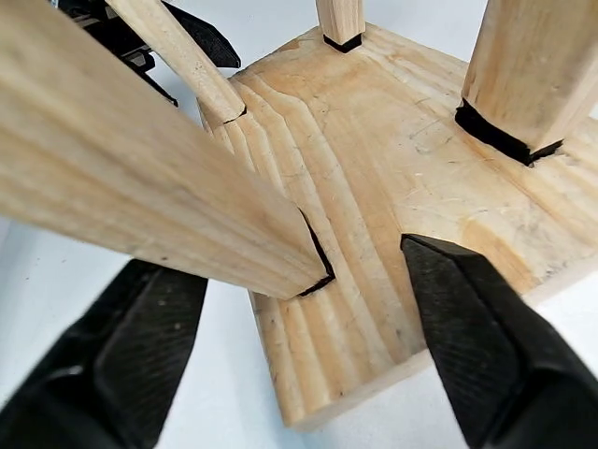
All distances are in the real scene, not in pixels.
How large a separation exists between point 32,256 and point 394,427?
313 millimetres

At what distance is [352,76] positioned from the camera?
177 millimetres

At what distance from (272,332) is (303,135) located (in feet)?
0.346

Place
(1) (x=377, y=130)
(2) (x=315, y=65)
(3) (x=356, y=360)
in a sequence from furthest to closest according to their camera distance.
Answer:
(2) (x=315, y=65) > (1) (x=377, y=130) > (3) (x=356, y=360)

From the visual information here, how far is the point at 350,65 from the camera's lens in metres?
0.185

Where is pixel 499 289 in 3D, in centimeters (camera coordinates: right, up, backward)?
(4.1, -1.2, -6.0)

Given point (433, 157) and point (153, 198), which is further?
point (433, 157)

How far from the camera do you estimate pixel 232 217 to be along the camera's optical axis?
0.064 m

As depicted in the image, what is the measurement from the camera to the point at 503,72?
0.103 metres

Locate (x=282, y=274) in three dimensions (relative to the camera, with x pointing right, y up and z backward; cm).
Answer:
(-0.7, -1.3, -9.2)

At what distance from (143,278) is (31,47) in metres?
0.044

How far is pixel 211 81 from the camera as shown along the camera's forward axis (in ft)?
0.586

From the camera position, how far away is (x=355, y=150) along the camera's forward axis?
0.137 metres

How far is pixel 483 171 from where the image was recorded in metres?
0.113

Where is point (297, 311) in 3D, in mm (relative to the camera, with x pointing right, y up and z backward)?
(-2, -29, -107)

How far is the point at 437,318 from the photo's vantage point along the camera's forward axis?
7.4 centimetres

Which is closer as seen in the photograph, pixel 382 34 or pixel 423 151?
pixel 423 151

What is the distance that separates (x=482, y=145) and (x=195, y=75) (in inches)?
6.40

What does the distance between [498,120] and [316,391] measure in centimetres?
12.6

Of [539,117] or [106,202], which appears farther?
[539,117]

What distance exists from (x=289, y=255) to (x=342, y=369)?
0.136 feet

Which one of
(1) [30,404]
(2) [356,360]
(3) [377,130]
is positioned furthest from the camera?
(3) [377,130]

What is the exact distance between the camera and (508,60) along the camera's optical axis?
0.321 feet
